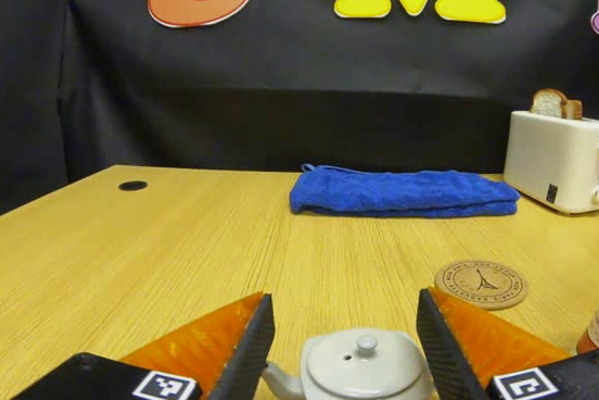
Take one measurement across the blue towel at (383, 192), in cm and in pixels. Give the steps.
Physical size ≈ 32.5 cm
Edge pixels: (292, 188), (518, 198)
Apparent size = √((518 − 292)² + (198 − 188)²) = 226 px
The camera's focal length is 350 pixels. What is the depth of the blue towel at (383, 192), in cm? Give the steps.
Depth = focal length × physical size ÷ apparent size = 350 × 32.5 ÷ 226 = 50.3 cm
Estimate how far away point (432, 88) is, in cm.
60.9
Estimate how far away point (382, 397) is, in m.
0.104
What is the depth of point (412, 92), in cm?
61.2
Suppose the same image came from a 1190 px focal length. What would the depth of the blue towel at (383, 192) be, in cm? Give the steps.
Depth = focal length × physical size ÷ apparent size = 1190 × 32.5 ÷ 226 = 171.1 cm
